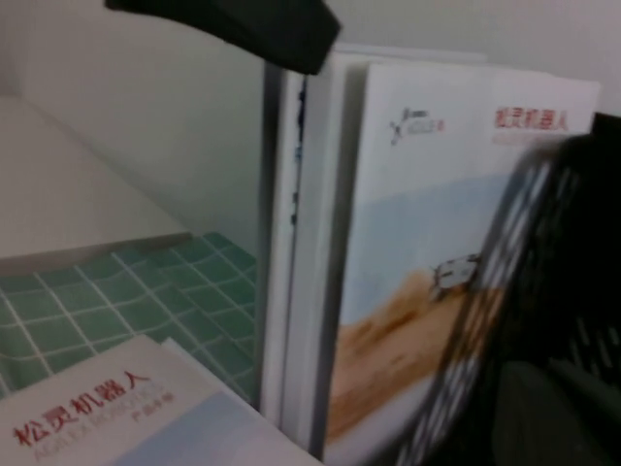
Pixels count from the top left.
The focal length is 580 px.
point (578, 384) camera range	3.9 in
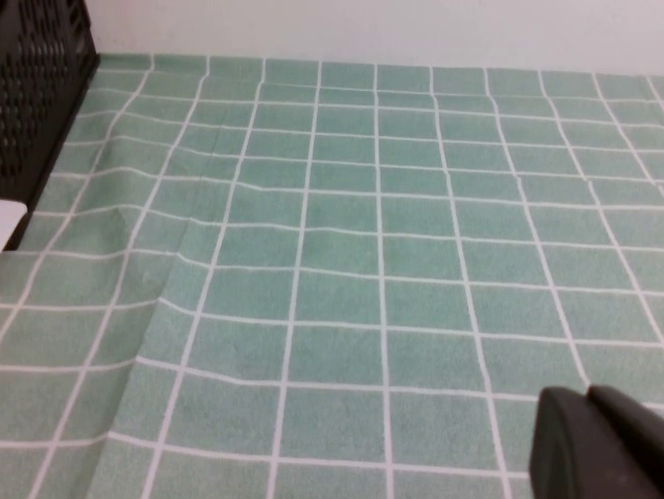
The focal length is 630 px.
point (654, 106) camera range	19.5 in
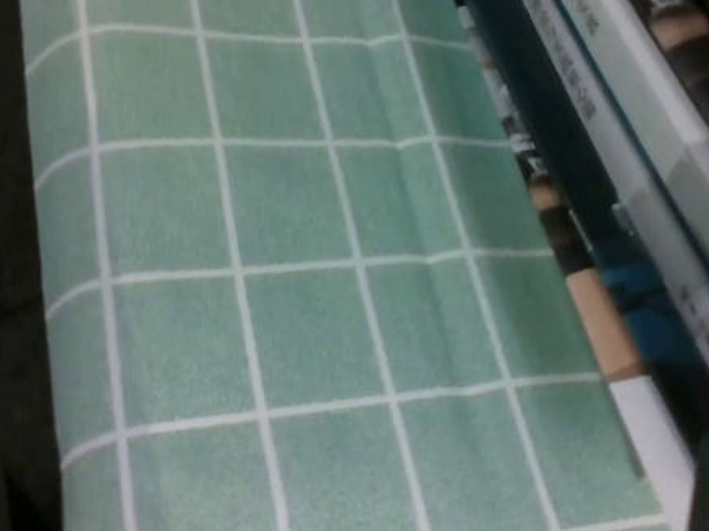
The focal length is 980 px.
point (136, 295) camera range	10.8 in
